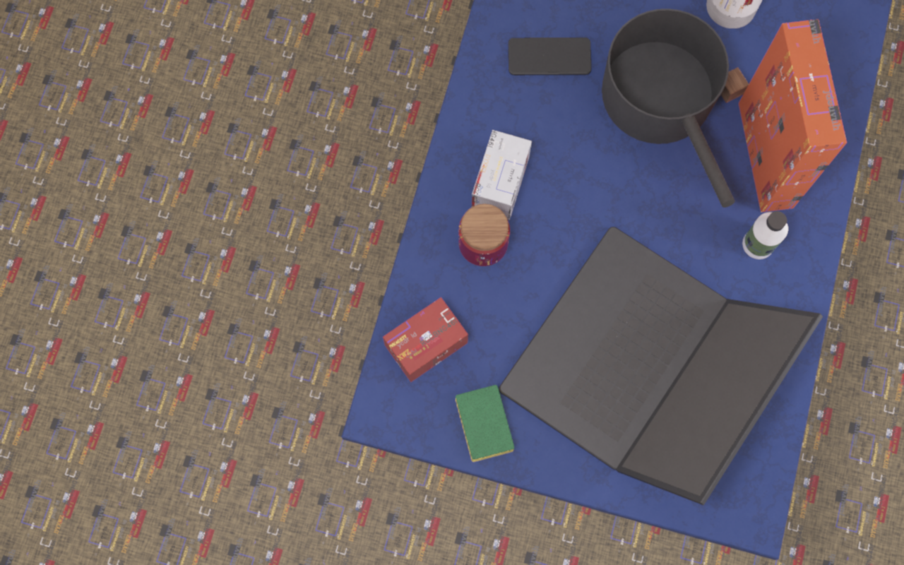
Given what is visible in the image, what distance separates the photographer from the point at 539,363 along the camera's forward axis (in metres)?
2.014

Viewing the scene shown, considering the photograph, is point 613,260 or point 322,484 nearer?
point 613,260

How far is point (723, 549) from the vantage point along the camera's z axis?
2.592m

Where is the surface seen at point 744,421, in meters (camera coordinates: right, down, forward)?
(0.432, 0.206, 1.824)

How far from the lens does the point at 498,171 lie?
2.034m

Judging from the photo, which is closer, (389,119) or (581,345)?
(581,345)

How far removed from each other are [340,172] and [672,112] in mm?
930

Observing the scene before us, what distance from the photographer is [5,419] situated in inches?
104.95

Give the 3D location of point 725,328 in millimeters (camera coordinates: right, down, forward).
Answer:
(442, 74, 1996)

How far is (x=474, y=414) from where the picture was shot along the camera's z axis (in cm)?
197.2

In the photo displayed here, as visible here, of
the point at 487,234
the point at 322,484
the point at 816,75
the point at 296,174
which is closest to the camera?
the point at 816,75

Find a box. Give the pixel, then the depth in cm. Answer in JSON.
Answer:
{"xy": [501, 171], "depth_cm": 203.4}

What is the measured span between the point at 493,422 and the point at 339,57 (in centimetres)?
123.7

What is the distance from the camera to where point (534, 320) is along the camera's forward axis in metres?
2.045

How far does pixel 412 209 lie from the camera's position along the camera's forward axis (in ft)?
6.881

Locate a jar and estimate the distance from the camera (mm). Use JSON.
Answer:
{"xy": [484, 234], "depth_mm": 1984}

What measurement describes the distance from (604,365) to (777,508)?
355 mm

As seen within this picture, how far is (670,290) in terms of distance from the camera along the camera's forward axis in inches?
80.54

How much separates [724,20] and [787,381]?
0.642 metres
